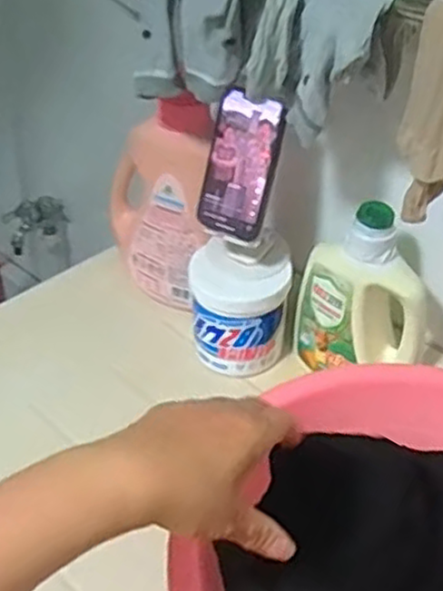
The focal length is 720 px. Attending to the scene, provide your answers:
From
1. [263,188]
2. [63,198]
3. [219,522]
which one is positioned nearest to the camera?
[219,522]

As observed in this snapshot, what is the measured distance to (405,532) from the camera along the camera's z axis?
1.768 ft

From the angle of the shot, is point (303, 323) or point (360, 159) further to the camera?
point (360, 159)

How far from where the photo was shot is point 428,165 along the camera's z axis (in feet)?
1.731

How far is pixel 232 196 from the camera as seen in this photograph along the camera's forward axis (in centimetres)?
74.2

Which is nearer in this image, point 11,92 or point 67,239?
point 11,92

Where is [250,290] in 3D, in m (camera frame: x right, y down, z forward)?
(0.032, -0.005, 0.789)

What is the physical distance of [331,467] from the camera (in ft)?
1.839

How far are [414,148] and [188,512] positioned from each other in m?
0.322

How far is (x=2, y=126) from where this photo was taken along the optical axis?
1.287 metres

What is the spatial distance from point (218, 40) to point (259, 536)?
1.390 feet

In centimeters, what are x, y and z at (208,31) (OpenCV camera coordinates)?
(-1.2, -23.6, 63.1)

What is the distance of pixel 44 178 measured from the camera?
1.354 meters

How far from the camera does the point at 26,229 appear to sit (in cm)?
133.7

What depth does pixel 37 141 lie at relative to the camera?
52.07 inches

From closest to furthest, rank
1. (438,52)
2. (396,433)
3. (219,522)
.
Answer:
(219,522)
(438,52)
(396,433)

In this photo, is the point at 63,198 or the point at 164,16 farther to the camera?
the point at 63,198

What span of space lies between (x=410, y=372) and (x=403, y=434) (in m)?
0.056

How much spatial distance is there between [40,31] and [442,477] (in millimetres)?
982

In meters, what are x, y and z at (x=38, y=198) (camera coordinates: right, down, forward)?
(-0.336, -0.180, 1.340)

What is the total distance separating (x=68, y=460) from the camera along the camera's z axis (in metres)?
0.366

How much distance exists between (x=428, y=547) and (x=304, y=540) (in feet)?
0.326

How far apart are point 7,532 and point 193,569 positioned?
18.1 centimetres
